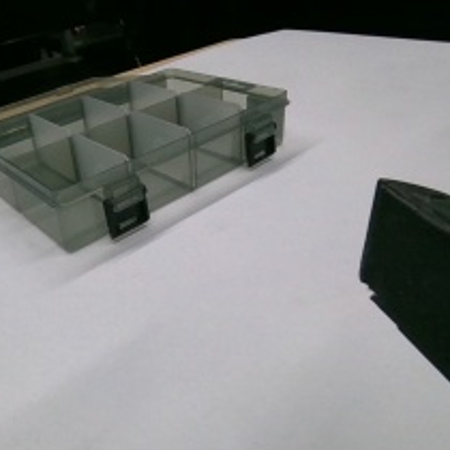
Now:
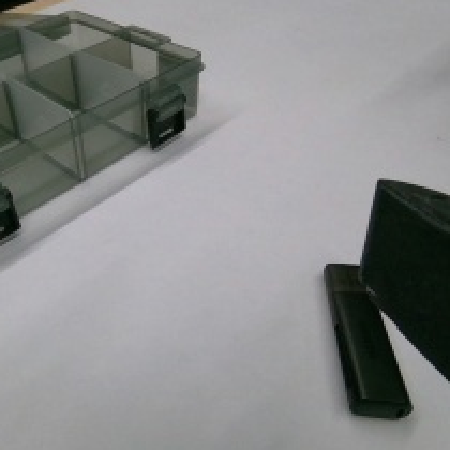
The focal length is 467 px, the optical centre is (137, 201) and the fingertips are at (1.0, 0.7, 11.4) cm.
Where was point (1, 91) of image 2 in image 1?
[123, 121]
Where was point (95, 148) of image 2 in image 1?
[201, 166]
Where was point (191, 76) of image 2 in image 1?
[279, 108]
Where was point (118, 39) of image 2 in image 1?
[210, 87]
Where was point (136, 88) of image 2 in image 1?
[236, 116]
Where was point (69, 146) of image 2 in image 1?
[185, 158]
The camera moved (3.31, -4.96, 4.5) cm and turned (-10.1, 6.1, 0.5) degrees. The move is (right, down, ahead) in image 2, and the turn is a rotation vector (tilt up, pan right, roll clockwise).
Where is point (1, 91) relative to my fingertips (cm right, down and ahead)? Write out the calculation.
Same point in image 1: (123, 121)
Lens distortion: small
Corrected for the turn = (123, 121) rotated by (10.1, -6.1, -0.5) degrees = (70, 32)
Disparity in x = 70 - 1 = 69 px
Pixels from centre = 70 - 137 = -67 px
Depth = (focal length * move right - pixels from centre * move ahead) / disparity = (467 * 3.31 - (-67) * 4.5) / 69 = (1545.77 - (-301.5)) / 69 = 1847.27 / 69 = 26.8 cm
Right of the camera = (x - centre x) * depth / focal length = (1 - 137) * 26.8 / 467 = -7.8 cm
Down from the camera = (y - centre y) * depth / focal length = (91 - 201) * 26.8 / 467 = -6.3 cm
Offset = (right, down, depth) - fingertips = (-7.8, -6.3, 26.8) - (1.0, 0.7, 11.4) = (-8.8, -7.0, 15.4) cm
If I closed now, would that point be between the fingertips? no
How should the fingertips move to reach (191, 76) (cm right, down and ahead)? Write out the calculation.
Same point in image 1: (279, 108)
Lens distortion: small
Corrected for the turn = (279, 108) rotated by (10.1, -6.1, -0.5) degrees = (231, 21)
Disparity in y = 21 - 76 = -55 px
Pixels from centre = 21 - 201 = -180 px
Depth = (focal length * move down - pixels from centre * move ahead) / disparity = (467 * (-4.96) - (-180) * 4.5) / (-55) = (-2316.32 - (-810)) / (-55) = -1506.32 / (-55) = 27.4 cm
Right of the camera = (x - centre x) * depth / focal length = (191 - 137) * 27.4 / 467 = 3.2 cm
Down from the camera = (y - centre y) * depth / focal length = (76 - 201) * 27.4 / 467 = -7.3 cm
Offset = (right, down, depth) - fingertips = (3.2, -7.3, 27.4) - (1.0, 0.7, 11.4) = (2.2, -8.0, 16.0) cm
If I closed now, would that point be between the fingertips? no
